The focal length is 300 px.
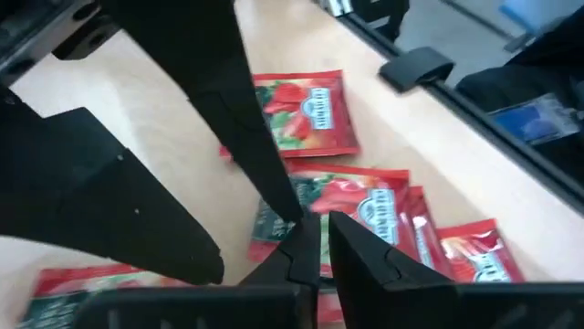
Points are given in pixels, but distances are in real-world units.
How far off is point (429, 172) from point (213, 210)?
12.4cm

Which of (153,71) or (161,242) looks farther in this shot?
(153,71)

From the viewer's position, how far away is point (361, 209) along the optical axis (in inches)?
5.68

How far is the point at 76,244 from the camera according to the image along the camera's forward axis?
77 mm

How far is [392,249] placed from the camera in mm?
74

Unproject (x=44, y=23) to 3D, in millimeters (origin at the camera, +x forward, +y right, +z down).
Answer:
(68, -58, -34)

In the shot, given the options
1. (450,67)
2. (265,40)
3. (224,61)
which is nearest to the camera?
(224,61)

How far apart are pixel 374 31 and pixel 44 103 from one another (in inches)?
10.02

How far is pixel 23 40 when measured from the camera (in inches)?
2.66

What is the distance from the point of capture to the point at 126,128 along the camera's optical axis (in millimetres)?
190

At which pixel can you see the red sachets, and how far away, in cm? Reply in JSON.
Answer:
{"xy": [310, 113], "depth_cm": 17.9}

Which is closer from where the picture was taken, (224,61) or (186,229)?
(224,61)

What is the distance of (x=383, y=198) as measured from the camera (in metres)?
0.148

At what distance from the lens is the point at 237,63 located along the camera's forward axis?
2.55 inches

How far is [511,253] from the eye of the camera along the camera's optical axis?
0.145 m

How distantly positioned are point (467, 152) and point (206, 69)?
0.173 m

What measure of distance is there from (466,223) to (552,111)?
1.454 feet

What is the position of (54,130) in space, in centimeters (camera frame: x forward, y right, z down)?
(8.4, -6.9, -1.1)
